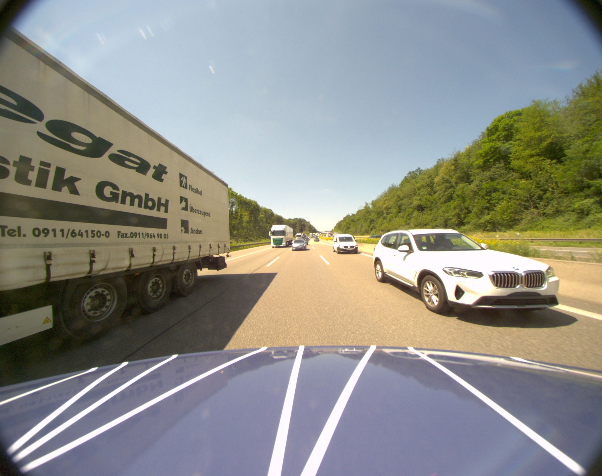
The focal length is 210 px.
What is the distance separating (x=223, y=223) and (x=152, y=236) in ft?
13.3

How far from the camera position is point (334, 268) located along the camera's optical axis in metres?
11.0

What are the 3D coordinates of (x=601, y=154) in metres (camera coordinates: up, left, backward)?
(9.52, -33.39, -23.57)

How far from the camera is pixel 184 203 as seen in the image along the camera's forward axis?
19.0 feet

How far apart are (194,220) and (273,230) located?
1164 inches

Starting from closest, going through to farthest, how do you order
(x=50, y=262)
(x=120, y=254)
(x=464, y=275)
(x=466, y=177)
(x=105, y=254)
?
(x=50, y=262)
(x=105, y=254)
(x=120, y=254)
(x=464, y=275)
(x=466, y=177)

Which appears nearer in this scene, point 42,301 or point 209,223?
point 42,301

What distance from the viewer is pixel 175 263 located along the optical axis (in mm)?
5307

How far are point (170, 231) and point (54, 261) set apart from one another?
2.45m

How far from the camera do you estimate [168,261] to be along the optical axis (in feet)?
16.5

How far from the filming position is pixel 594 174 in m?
27.4

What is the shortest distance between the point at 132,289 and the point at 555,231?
42957mm

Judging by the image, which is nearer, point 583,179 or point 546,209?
point 583,179

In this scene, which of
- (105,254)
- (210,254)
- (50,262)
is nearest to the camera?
(50,262)

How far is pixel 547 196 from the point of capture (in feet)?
101

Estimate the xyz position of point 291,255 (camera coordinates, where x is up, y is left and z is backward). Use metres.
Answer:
(-1.42, 1.05, -20.03)

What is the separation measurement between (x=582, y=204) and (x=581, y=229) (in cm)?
343

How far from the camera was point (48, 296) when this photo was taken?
2.79 metres

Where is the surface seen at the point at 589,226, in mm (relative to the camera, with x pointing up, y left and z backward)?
(1590, -32821, -24130)

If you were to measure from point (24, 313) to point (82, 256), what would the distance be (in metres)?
0.88

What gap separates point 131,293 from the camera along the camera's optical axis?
421 cm

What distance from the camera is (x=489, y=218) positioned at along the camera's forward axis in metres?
36.6

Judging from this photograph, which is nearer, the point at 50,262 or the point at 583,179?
the point at 50,262
